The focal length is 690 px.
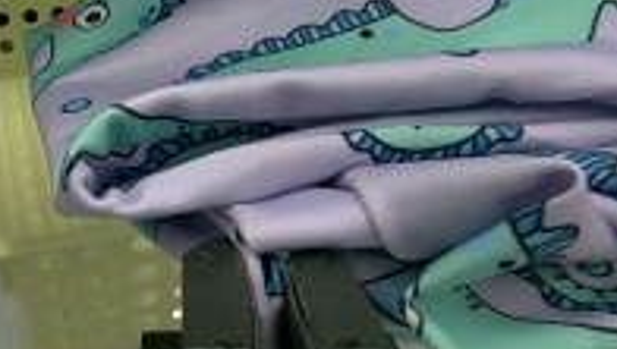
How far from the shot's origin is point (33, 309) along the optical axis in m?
0.210

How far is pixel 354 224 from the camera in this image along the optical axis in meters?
0.108

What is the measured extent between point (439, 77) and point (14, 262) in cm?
13.5

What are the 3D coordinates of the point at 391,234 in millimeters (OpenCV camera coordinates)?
(12, 9, 108)

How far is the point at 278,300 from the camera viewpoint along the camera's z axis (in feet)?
0.319

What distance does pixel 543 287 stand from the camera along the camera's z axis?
11.7 cm

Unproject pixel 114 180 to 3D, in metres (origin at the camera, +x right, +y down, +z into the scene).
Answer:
(-0.033, 0.001, 0.114)

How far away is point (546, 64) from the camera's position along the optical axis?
119 millimetres

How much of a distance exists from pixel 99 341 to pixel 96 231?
0.208 ft

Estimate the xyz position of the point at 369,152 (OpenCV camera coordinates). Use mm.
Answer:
(9, -3, 115)

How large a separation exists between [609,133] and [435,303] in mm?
41

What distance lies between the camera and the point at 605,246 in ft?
0.361

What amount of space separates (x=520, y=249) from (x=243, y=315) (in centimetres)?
4.6

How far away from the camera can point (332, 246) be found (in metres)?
0.109

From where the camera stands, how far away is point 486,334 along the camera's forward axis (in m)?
0.112

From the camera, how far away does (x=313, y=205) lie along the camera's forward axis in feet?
0.356

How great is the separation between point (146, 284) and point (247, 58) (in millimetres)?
102
